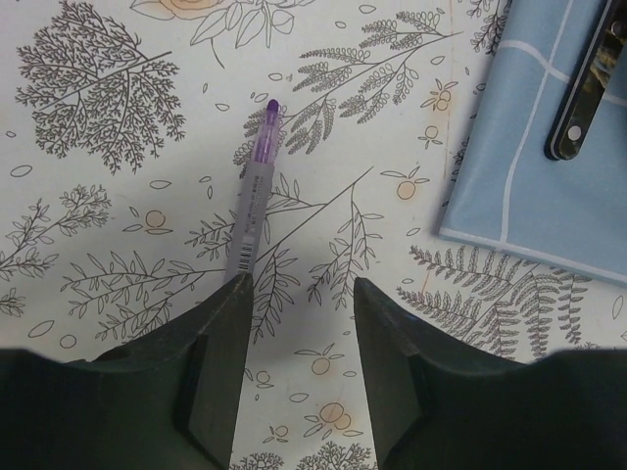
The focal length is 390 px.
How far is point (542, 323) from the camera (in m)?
0.190
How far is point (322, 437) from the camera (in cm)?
17.9
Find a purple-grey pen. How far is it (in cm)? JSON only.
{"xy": [254, 191], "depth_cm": 16.0}
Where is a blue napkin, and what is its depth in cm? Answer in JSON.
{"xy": [529, 175], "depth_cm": 17.3}
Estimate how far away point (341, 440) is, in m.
0.181
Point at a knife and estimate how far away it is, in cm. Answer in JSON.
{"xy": [588, 89], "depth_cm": 16.4}
